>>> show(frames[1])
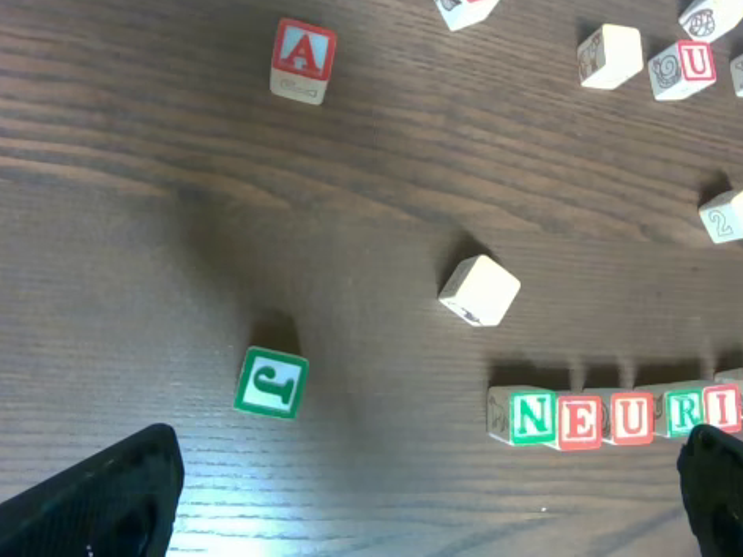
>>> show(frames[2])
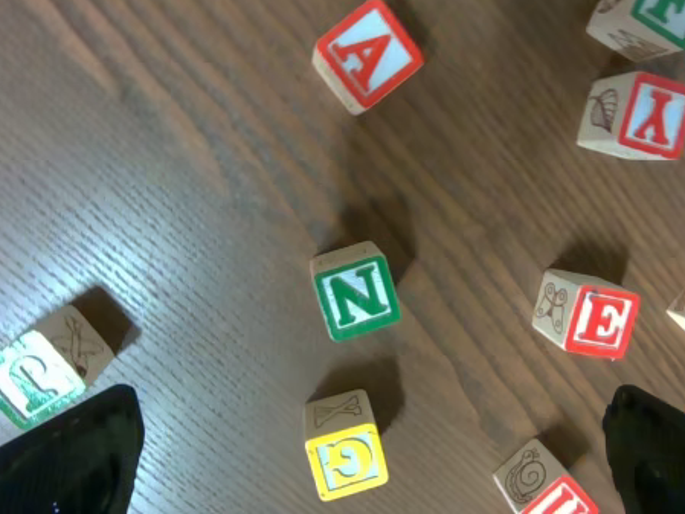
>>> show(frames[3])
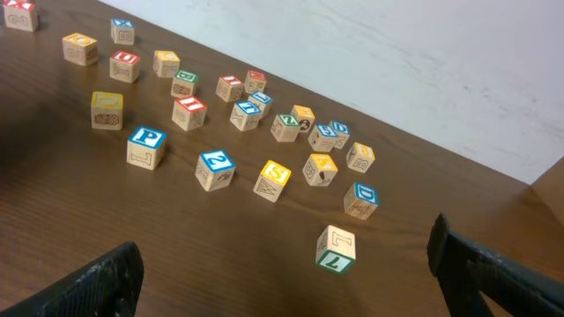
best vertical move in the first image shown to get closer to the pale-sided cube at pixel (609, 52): up
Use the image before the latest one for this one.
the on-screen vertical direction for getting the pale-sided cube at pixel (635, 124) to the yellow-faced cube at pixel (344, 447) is down
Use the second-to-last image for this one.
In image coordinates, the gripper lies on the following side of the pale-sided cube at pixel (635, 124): left.
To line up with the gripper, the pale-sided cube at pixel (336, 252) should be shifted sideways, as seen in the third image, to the left.
